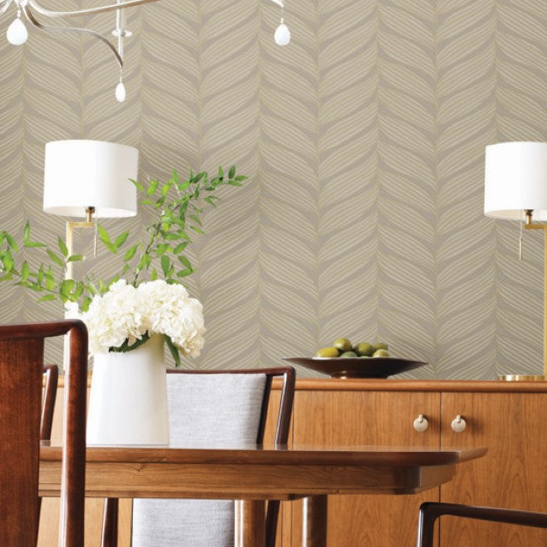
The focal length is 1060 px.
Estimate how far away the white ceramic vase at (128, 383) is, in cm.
209.8
